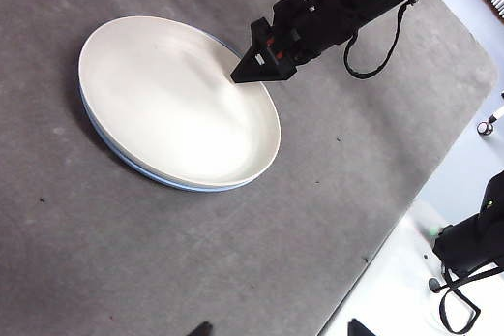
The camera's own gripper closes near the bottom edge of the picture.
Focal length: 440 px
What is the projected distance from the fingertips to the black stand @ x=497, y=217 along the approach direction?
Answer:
33.1 centimetres
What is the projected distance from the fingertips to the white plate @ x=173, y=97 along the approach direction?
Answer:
37.3 centimetres
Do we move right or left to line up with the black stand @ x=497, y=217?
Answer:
Right
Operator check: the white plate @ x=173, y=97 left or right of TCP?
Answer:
Left
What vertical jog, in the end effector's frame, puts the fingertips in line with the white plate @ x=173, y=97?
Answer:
Up 3.8 centimetres
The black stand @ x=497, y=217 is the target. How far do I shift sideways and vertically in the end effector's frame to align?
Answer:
Right 22.4 centimetres, down 8.0 centimetres
